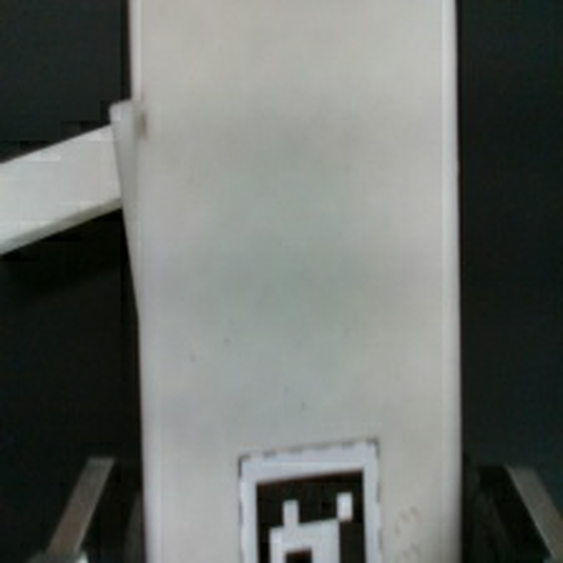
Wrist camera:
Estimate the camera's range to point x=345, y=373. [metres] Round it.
Approx. 0.06 m

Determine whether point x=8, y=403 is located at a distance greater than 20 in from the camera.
Nope

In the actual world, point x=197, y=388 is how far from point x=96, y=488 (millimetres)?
Approx. 27 mm

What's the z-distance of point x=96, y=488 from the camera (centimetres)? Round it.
Approx. 7 cm

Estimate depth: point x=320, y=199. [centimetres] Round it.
Approx. 6 cm

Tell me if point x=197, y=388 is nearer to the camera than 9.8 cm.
Yep

